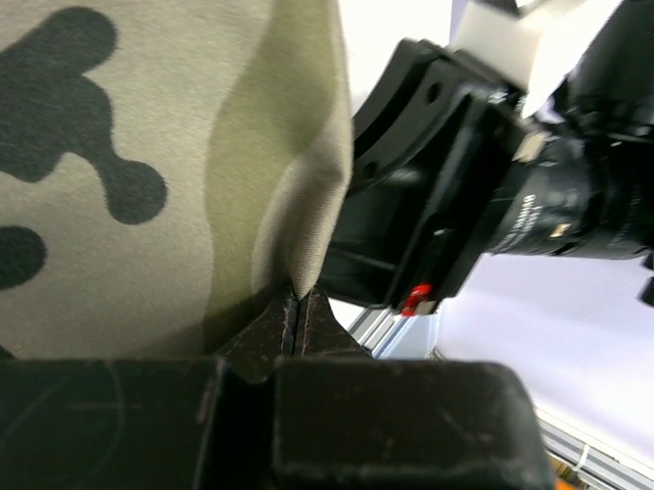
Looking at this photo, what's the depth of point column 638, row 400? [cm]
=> 48.0 centimeters.
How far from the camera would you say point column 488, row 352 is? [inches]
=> 23.6 inches.
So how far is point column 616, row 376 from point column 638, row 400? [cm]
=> 4.2 centimeters.
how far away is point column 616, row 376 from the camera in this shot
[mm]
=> 475 millimeters.
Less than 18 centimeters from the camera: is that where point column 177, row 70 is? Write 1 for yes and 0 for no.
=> 1
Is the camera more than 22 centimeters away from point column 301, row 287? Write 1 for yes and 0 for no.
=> 0
